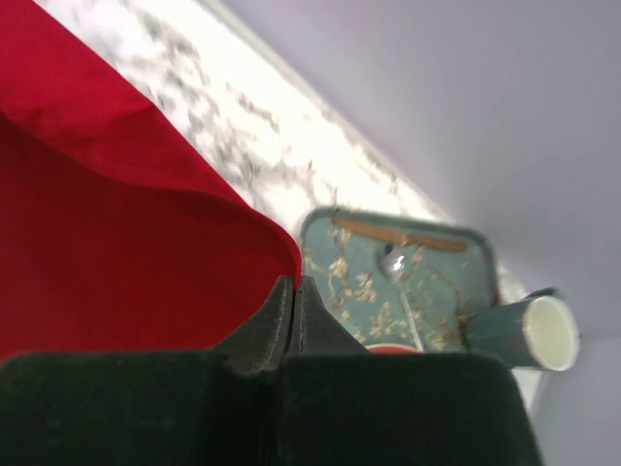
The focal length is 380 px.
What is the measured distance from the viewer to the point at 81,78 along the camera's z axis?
221 millimetres

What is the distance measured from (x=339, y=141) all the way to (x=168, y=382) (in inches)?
21.59

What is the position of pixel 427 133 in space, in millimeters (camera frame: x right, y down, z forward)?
(153, -136, 508)

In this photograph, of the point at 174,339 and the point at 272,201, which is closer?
the point at 174,339

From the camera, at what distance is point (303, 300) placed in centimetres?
11.5

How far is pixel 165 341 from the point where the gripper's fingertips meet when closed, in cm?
11.5

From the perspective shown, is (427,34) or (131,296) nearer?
(131,296)

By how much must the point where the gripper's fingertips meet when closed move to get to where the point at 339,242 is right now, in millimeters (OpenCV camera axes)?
(40, -10, 354)

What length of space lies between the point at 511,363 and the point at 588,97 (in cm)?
30.3

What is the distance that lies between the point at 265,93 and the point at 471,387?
0.56 m

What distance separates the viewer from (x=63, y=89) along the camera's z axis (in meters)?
0.22

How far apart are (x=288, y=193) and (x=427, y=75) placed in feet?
0.73

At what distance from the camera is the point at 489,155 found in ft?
1.56

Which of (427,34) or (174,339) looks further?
(427,34)

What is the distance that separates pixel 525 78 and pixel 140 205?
1.261 feet

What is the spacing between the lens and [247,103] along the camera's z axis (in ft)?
1.73

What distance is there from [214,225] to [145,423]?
0.20 m

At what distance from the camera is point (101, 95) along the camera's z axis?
0.22 metres

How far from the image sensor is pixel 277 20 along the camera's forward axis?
52.7cm

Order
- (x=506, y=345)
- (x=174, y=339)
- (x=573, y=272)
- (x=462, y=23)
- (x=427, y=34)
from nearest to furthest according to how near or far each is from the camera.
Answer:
(x=174, y=339) → (x=462, y=23) → (x=427, y=34) → (x=506, y=345) → (x=573, y=272)

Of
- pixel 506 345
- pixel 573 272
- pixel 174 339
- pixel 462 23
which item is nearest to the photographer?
pixel 174 339

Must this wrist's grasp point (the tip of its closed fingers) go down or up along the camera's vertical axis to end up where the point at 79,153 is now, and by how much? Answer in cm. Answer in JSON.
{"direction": "up", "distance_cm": 6.7}

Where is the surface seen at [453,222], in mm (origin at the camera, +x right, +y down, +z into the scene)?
(216, -19, 586)

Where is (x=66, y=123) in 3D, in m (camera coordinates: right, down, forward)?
(-0.142, -0.064, 0.217)

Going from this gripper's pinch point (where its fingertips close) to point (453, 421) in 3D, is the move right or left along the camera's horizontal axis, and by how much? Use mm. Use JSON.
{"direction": "right", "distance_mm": 17}

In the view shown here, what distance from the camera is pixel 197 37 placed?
532mm

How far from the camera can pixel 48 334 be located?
216mm
